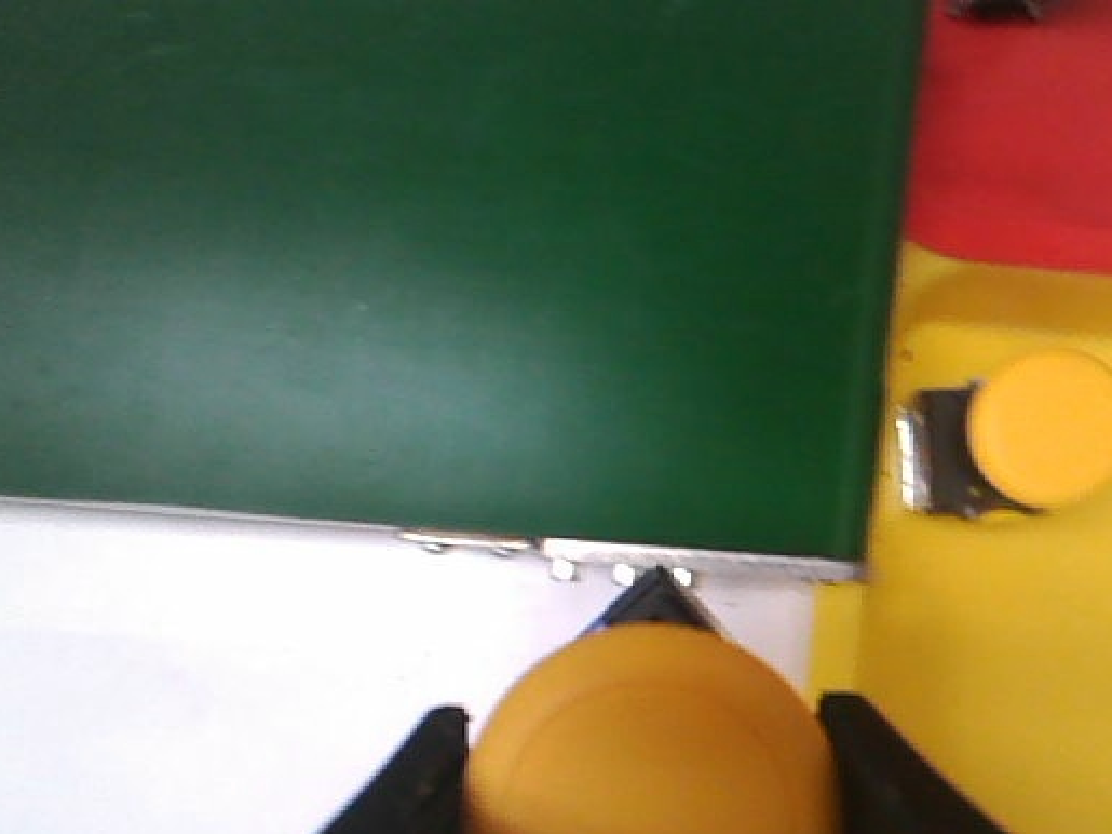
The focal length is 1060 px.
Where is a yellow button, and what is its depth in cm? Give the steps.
Location: (1050, 415)
Edge pixels: (1008, 363), (1093, 491)
Size in the image = sqrt((1093 - 1008)**2 + (491 - 363)**2) = 154 px
Real size ~ 3.5 cm
Depth = focal length * real size / size in the image = 1060 * 3.5 / 154 = 24.1 cm
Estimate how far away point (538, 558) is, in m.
0.313
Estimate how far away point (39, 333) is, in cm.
23.7
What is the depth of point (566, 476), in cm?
24.4
